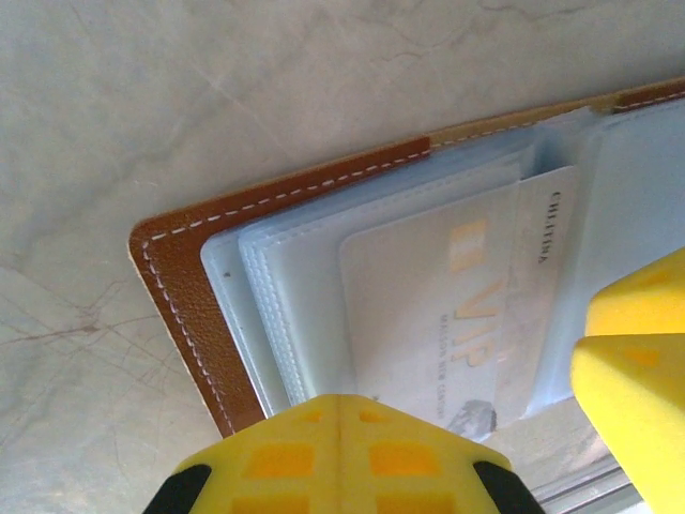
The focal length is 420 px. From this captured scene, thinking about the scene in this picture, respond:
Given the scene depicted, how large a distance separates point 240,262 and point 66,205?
30 millimetres

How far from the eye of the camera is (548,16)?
0.261 feet

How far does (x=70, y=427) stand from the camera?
9.1cm

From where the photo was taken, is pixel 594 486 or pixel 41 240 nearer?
pixel 41 240

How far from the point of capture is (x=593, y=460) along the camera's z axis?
211mm

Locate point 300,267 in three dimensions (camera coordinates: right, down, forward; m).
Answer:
(-0.007, 0.002, 0.077)

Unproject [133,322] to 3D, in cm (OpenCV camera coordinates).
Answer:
(-4.0, 1.3, 8.3)

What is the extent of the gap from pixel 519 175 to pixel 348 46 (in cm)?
4.2

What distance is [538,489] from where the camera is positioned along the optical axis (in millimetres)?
207

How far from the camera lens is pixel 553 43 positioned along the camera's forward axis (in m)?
0.08

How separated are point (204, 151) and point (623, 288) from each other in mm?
93

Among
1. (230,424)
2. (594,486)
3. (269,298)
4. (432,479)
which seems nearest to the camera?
(432,479)

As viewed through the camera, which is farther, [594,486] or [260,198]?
[594,486]

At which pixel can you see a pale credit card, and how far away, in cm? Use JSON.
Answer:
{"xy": [460, 311], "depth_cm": 9.6}

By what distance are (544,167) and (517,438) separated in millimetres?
125

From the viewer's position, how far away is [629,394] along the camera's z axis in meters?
0.07

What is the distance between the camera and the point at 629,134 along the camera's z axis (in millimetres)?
90

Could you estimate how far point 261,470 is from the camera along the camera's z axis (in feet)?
0.21
